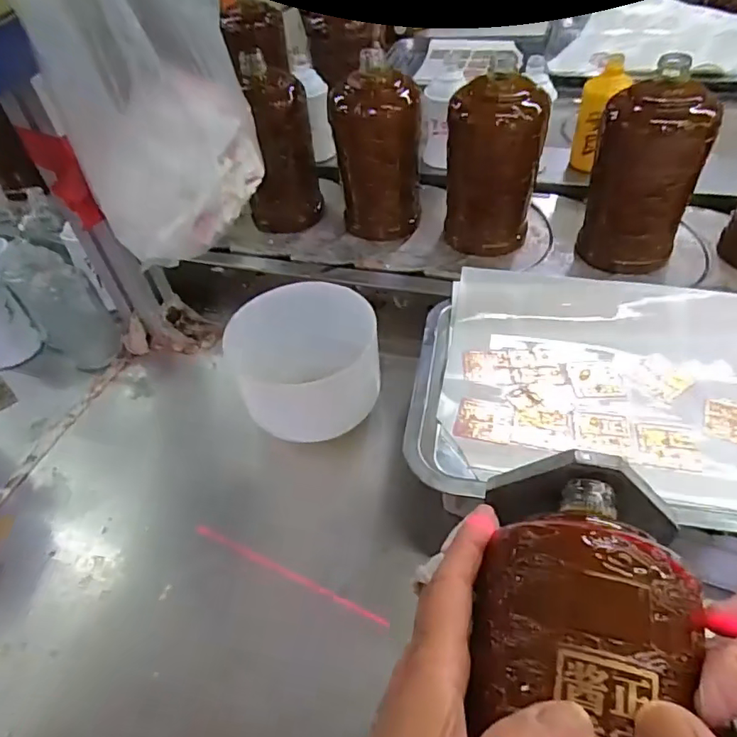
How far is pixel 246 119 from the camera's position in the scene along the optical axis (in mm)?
387

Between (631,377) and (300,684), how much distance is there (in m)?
0.318

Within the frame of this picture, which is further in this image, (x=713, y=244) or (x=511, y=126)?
(x=713, y=244)

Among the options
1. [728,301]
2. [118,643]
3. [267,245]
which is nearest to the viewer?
[118,643]

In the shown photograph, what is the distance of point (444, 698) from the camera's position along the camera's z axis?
19.7cm

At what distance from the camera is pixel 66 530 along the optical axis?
15.62 inches

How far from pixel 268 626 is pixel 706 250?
1.791ft

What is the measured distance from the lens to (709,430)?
367 millimetres

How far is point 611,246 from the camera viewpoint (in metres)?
0.521

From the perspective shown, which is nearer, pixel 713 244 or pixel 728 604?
pixel 728 604

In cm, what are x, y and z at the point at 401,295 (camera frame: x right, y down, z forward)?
(3.3, -7.4, 53.0)

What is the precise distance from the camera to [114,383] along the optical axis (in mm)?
509

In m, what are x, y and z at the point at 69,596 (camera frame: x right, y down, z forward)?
(-0.209, 0.159, 0.365)

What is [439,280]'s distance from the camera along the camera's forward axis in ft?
1.756

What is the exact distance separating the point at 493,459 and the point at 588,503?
0.101 meters

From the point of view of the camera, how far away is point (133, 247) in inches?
12.70

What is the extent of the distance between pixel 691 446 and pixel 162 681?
377mm

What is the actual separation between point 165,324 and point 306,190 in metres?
0.223

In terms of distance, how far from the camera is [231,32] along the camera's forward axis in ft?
2.304

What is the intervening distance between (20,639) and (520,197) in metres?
0.546

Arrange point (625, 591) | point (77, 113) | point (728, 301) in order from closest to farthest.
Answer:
point (625, 591) → point (77, 113) → point (728, 301)

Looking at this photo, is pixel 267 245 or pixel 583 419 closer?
pixel 583 419

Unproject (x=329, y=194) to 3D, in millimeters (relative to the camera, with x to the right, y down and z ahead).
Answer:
(-49, -221, 663)
